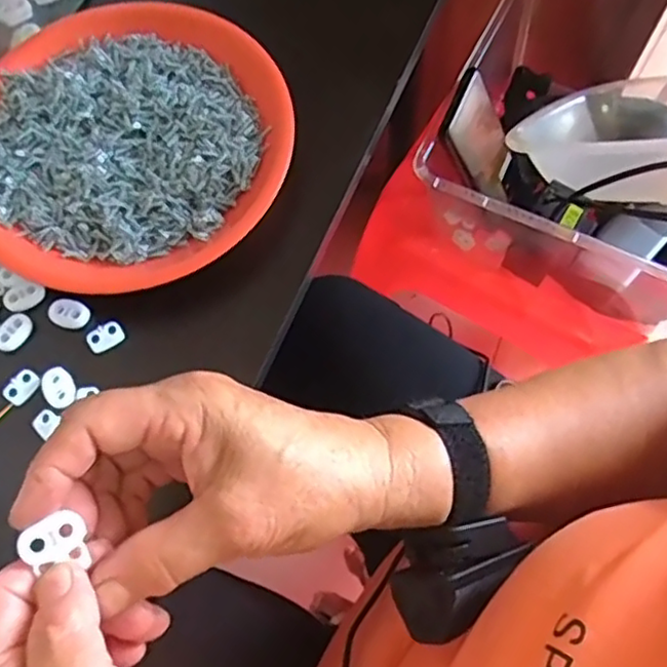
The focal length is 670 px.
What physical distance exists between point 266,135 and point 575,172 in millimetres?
333

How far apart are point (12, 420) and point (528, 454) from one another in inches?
10.48

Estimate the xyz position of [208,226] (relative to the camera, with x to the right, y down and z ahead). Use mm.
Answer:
(-71, -61, 380)

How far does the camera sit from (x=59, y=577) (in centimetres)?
23.2

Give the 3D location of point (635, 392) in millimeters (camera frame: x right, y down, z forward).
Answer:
(146, 29, 324)

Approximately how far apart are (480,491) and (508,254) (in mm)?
438

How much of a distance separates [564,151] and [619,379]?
12.52 inches

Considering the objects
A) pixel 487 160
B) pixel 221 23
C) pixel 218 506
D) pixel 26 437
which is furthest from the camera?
pixel 487 160

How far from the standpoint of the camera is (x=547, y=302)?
2.215 feet

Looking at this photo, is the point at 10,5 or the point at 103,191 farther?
the point at 10,5

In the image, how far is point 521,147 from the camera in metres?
0.625

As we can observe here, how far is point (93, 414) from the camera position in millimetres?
236

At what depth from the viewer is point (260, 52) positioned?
40.5 cm

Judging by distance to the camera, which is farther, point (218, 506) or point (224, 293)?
point (224, 293)

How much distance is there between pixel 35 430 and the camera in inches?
14.05

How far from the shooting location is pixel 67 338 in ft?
1.224

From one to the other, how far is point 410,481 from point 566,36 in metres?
0.634

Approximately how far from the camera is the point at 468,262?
0.694 m

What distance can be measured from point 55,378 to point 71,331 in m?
0.027

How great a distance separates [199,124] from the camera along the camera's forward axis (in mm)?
396

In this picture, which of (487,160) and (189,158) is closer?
(189,158)

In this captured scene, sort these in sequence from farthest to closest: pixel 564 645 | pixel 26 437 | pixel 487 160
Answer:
pixel 487 160 > pixel 26 437 > pixel 564 645

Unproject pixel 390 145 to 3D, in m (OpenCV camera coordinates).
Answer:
(0.081, -0.269, 0.958)
